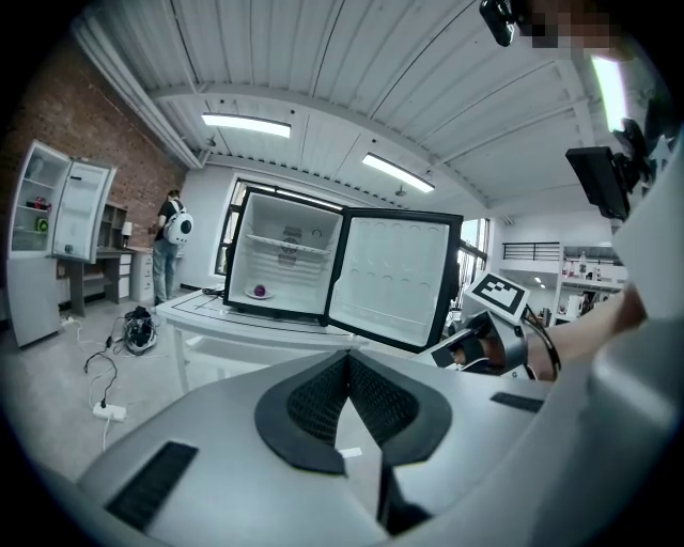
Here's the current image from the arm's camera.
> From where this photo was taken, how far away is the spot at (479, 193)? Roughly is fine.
The spot at (479, 193) is at a depth of 232 centimeters.
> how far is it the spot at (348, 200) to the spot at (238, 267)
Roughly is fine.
The 3D distance between the spot at (348, 200) and the spot at (238, 267) comes to 354 centimeters.
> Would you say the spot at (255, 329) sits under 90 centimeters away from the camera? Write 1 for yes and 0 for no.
1
